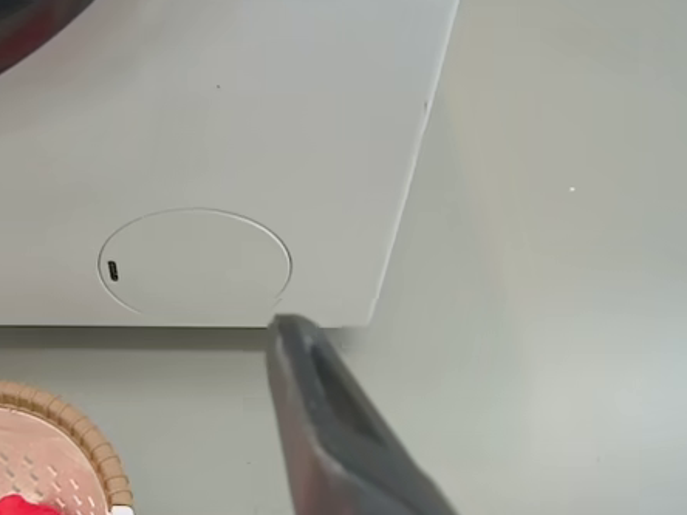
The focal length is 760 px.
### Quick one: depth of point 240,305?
45.2 cm.

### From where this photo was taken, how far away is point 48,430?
29.4 cm.

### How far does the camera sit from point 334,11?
32.3 cm.

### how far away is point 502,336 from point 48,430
33.6 cm.

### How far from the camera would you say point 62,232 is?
38.9 cm.

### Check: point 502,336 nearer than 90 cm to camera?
Yes.

